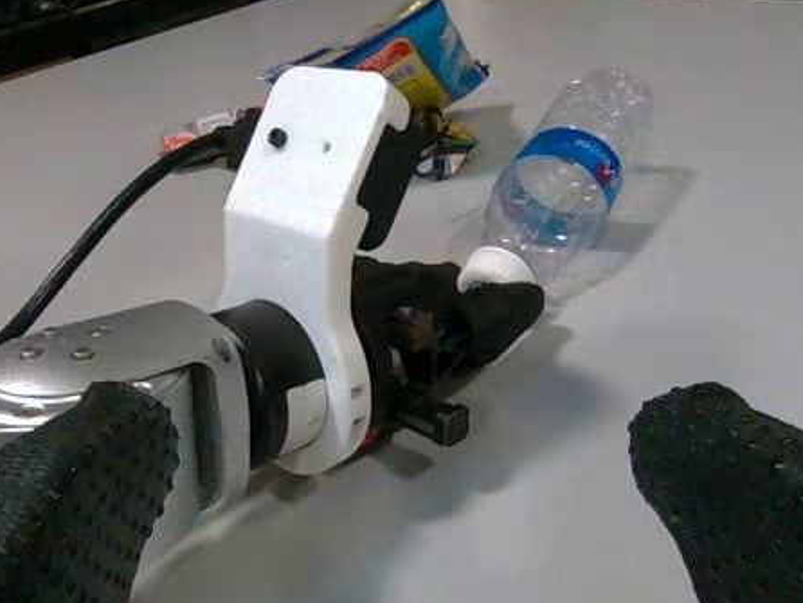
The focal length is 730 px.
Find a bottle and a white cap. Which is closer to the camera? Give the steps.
Bottle: pixel (551, 200), depth ≈ 32.7 cm
White cap: pixel (492, 263), depth ≈ 29.2 cm
Compare the depths: 29.2 < 32.7
Closer: white cap
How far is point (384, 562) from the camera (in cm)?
22.4
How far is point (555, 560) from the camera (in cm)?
21.2
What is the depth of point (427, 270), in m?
0.264
